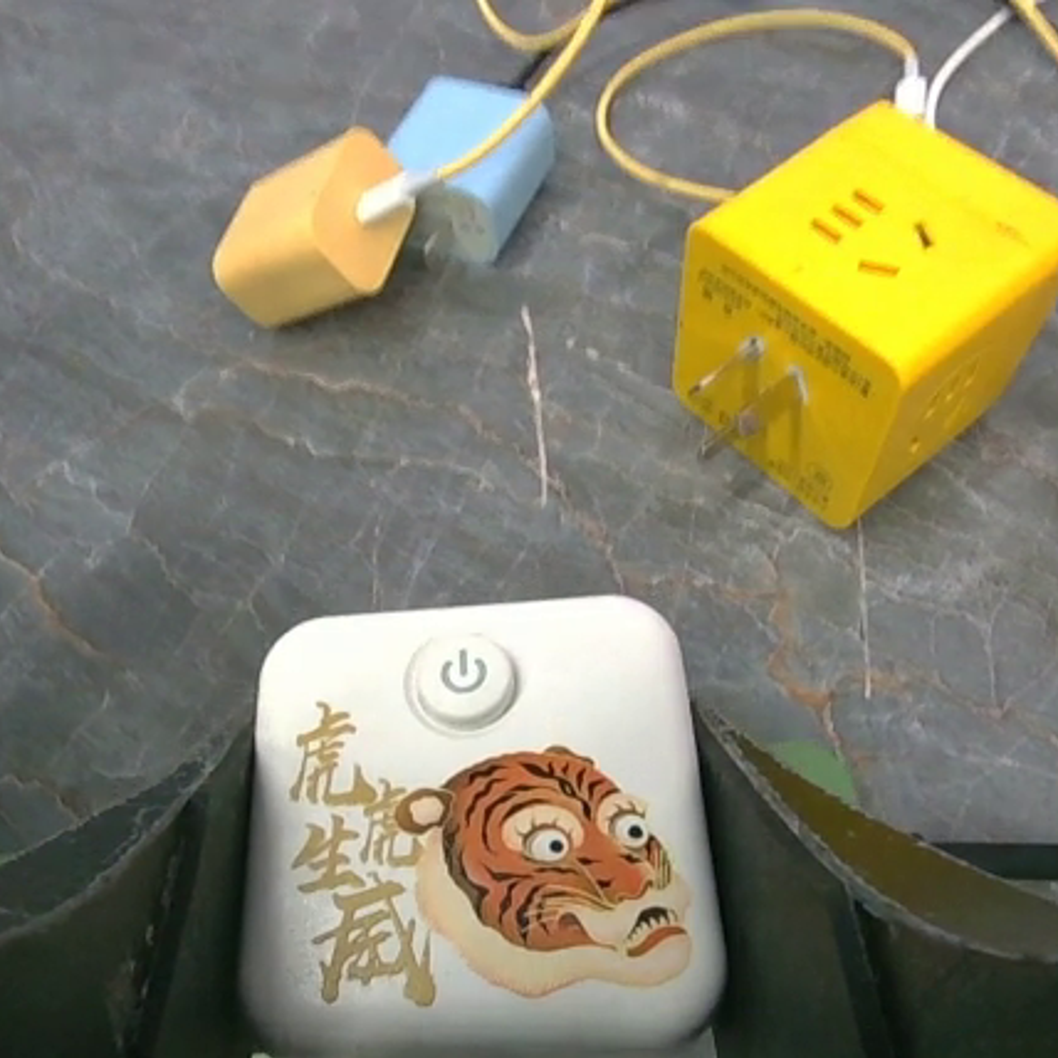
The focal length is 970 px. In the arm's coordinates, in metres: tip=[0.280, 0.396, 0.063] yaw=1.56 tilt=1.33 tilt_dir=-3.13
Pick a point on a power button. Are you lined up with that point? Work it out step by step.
Power button: at (463, 681)
Going straight down, the gripper lands at: (484, 730)
Error right in the image ≈ 0.000 m
Error up in the image ≈ -0.004 m
Image right, in the arm's axes = (cos(yaw), sin(yaw)) = (cos(1.56), sin(1.56)) = (0.011, 1.000)
Image up, in the arm's axes = (-sin(yaw), cos(yaw)) = (-1.000, 0.011)
Move = error right · image right + error up · image up = 0.000 · (0.011, 1.000) + (-0.004) · (-1.000, 0.011) = (0.004, 0.000) m
Goal = tip + move = (0.280, 0.396) + (0.004, 0.000) = (0.284, 0.396) m
Distance to move = √(0.004² + 0.000²) = 0.004 m
Lined up (within 0.02 m)? 0.004 < 0.02, so yes
